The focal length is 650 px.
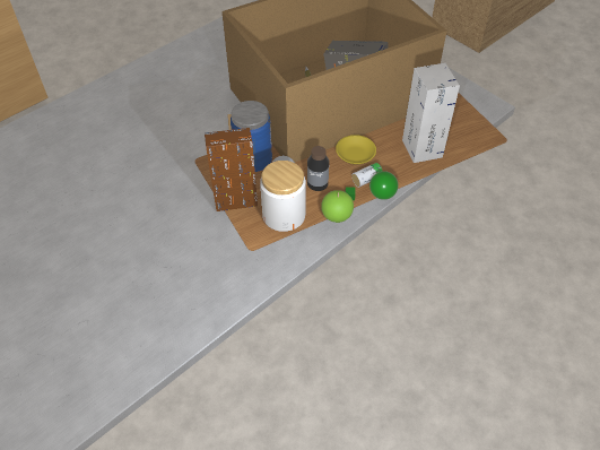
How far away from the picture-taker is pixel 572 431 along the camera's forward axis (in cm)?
174.6

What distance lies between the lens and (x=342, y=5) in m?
1.608

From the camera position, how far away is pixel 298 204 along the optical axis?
129.6 cm

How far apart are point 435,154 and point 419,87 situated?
184 millimetres

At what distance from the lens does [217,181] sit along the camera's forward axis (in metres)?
1.313

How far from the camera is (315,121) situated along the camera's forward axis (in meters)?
1.412

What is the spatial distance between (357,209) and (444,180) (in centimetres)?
101.6

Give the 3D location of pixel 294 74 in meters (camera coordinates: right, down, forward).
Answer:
(-0.014, -0.384, 1.664)

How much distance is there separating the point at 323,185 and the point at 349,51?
0.333 meters

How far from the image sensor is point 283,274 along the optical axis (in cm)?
128.7

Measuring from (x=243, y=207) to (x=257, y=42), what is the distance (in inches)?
17.01

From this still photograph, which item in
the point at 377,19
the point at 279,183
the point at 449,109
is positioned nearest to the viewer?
the point at 279,183

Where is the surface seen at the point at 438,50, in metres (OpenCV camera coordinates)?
(0.311, -0.390, 1.450)

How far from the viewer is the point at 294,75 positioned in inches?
65.38

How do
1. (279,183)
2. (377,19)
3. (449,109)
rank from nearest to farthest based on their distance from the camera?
1. (279,183)
2. (449,109)
3. (377,19)

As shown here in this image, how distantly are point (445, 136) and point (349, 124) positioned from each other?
0.216 meters

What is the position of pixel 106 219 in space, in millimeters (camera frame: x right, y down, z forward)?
(-403, -11, 1374)

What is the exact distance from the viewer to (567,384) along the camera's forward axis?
72.02 inches

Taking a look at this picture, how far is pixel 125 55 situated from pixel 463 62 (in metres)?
1.420

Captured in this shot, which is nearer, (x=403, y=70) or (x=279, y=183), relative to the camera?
(x=279, y=183)

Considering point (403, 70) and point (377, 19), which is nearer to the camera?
point (403, 70)

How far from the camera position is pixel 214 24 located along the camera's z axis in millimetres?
1803
